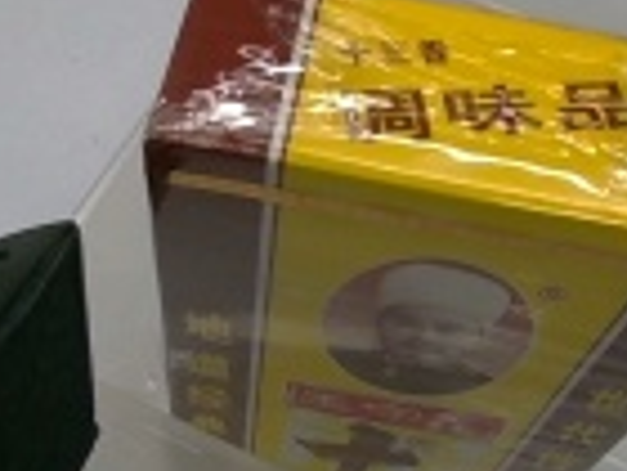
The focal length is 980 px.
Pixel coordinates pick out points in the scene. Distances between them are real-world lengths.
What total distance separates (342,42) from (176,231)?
0.090 ft

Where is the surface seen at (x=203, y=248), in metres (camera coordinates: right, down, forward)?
(-0.010, 0.001, 0.094)

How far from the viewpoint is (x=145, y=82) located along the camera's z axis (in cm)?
24.9

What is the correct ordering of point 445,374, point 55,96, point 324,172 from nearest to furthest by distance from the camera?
point 324,172 → point 445,374 → point 55,96

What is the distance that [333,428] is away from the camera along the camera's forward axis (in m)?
0.14

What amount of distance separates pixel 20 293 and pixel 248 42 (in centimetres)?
3.0

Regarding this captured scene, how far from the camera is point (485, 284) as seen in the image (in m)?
0.10

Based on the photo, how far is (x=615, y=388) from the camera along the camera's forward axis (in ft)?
0.39

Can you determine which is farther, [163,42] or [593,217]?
[163,42]

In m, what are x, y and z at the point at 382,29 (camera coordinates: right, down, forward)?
(0.007, -0.021, 0.101)

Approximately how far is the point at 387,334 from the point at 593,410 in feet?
0.10

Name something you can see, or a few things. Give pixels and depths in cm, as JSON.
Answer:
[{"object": "yellow-and-maroon seasoning box", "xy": [459, 289], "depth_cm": 10.5}]

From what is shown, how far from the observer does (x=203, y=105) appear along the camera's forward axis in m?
0.09

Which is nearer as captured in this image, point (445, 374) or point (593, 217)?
point (593, 217)

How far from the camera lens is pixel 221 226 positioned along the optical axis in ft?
0.32

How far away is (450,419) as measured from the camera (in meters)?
0.13

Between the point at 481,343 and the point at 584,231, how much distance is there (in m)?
0.02

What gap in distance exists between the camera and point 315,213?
0.322 feet
